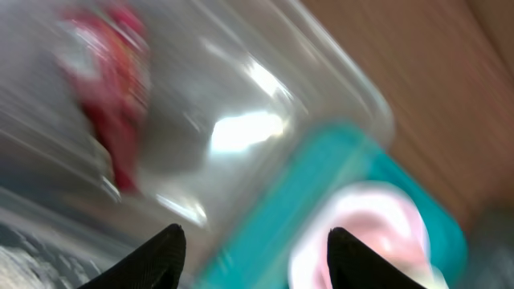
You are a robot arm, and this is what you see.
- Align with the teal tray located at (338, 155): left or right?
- Right
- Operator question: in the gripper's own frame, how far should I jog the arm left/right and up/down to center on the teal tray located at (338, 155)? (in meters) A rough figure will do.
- Right by 0.09 m, down by 0.07 m
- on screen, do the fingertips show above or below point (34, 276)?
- Above
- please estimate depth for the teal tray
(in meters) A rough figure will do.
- 0.29 m
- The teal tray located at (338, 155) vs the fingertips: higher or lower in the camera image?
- Higher
